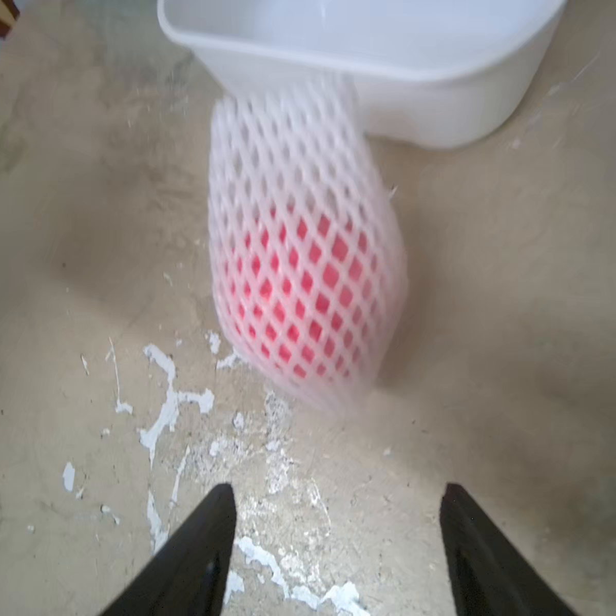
What's the left-right and up-down distance between where the gripper is pointing and the white tub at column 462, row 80?
Options: right: 5.2 centimetres / up: 10.2 centimetres | right: 5.2 centimetres / down: 10.2 centimetres | left: 5.2 centimetres / up: 10.2 centimetres | left: 5.2 centimetres / down: 10.2 centimetres
right: 5.2 centimetres / up: 10.2 centimetres
Along the direction of approach, how far does the white tub lie ahead of the tips?
Options: 6.3 centimetres | 10.9 centimetres
10.9 centimetres
